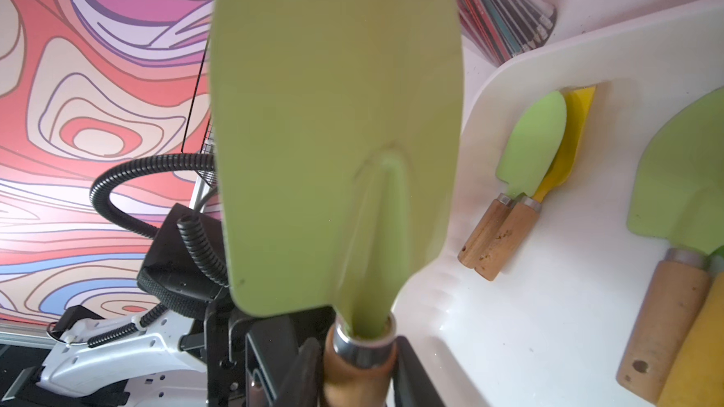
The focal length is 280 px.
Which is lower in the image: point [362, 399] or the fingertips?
Point [362, 399]
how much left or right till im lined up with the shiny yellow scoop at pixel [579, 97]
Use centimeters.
Right 20.4 centimeters
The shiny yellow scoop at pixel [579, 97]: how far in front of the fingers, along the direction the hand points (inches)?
8.0 inches
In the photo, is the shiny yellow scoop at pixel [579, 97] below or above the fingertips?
Above
